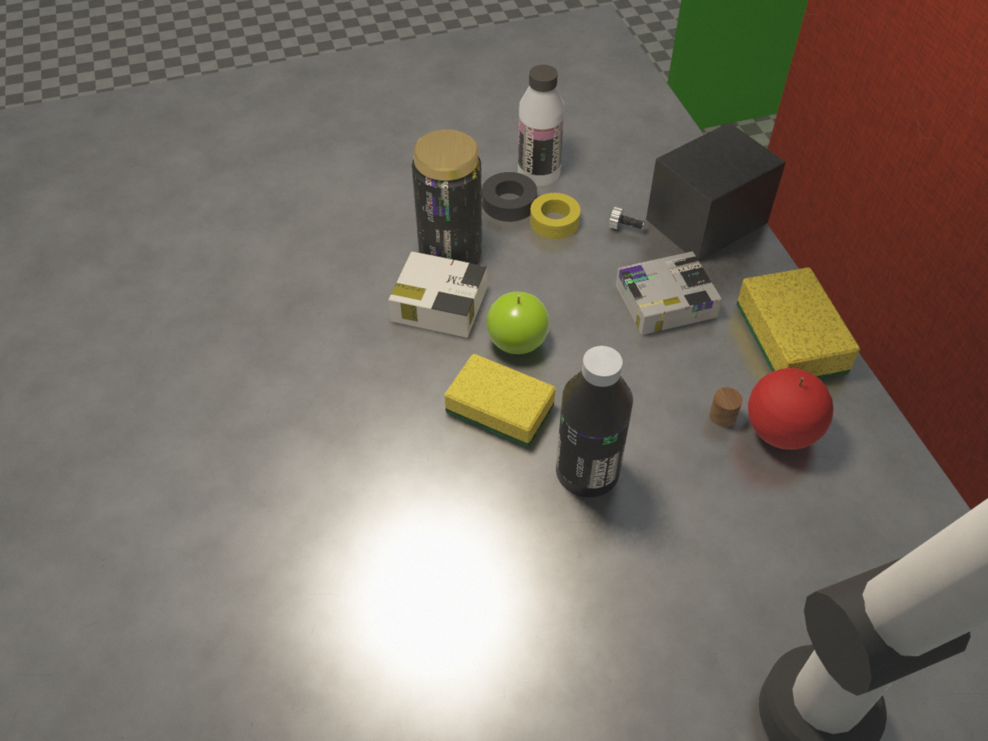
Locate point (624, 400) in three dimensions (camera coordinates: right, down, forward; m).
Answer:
(0.103, 0.024, 0.761)

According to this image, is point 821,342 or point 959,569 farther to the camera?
point 821,342

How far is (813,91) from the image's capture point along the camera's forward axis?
1494 mm

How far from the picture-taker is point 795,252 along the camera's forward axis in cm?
165.8

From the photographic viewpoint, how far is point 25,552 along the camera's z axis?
0.809 m

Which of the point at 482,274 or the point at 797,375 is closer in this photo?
the point at 797,375

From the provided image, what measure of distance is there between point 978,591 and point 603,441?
34.6 centimetres

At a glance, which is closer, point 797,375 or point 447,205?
point 797,375

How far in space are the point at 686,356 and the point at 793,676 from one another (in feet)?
1.105

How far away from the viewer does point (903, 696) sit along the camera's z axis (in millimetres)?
733

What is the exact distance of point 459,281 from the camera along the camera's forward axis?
37.79 inches

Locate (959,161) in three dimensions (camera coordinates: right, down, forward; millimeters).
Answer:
(589, -264, 1221)

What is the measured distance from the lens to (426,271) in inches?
38.15

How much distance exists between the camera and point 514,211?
1051mm

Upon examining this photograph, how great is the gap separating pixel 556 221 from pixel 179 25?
240.9 cm

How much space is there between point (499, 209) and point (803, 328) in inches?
13.61

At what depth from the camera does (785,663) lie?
0.713 m

